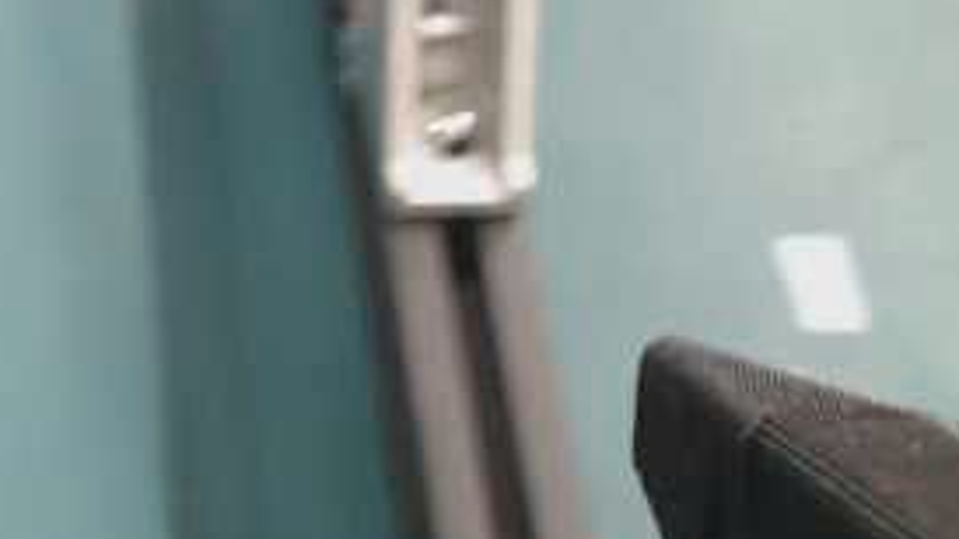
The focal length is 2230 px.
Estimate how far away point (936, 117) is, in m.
0.37
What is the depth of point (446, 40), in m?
0.31
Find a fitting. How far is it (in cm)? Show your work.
Pixel: (463, 64)
Edge pixels: (379, 66), (532, 73)
Size in the image = √((532 - 379)² + (73 - 66)²) = 153 px
Real size ≈ 2.1 cm
Distance from the camera = focal length · real size / size in the image = 2230 · 2.1 / 153 = 30.6 cm
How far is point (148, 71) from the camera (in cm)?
35.4
